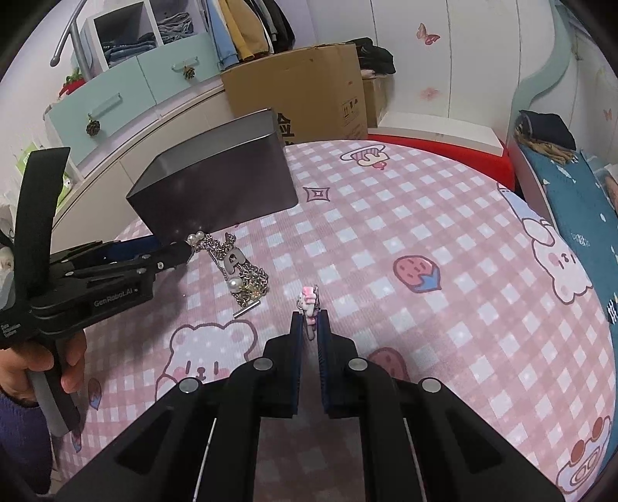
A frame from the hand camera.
Input: Hey, which is nearer the camera, the spot at pixel x=227, y=383 or the spot at pixel x=408, y=88?
Output: spot at pixel x=227, y=383
Input: Can you tell how far the spot at pixel x=181, y=200 is from the camera, in millimeters? No need to be exact. Number only.
Output: 172
Input: Is the gap between the camera and the spot at pixel x=403, y=387 smaller than 98 mm? Reply YES or NO.
Output: YES
